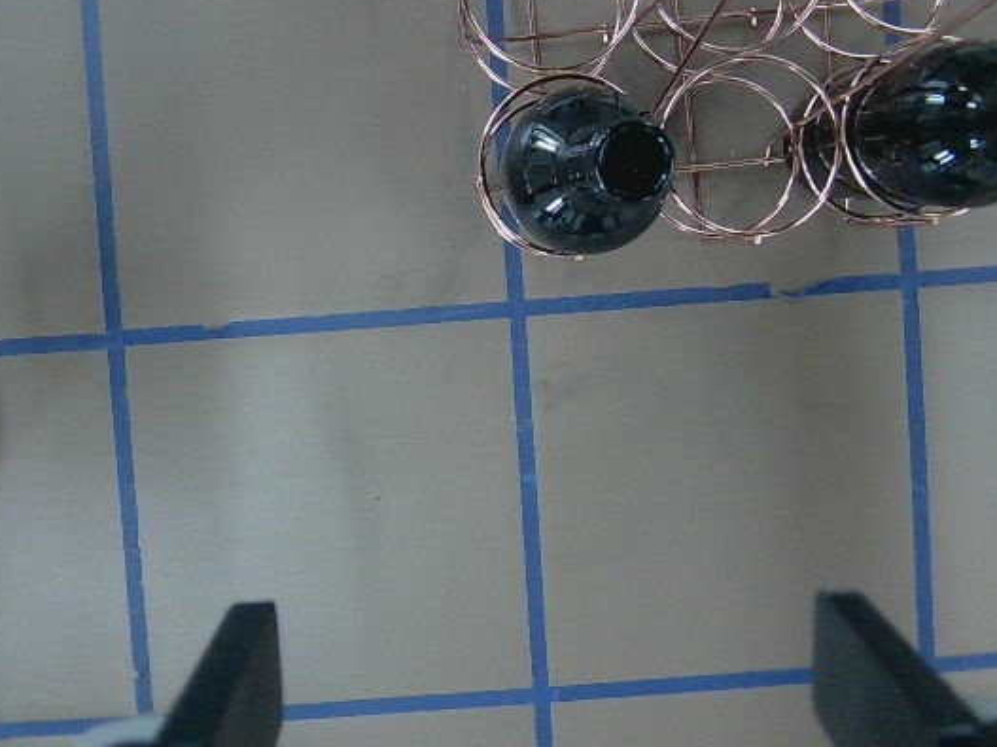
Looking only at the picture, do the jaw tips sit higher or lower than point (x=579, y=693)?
Higher.
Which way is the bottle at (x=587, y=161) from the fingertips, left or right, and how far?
2.3cm to the right.
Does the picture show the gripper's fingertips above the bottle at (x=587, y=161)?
No.
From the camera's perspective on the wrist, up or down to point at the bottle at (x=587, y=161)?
Up.
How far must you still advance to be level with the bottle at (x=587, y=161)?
Around 12.9cm.
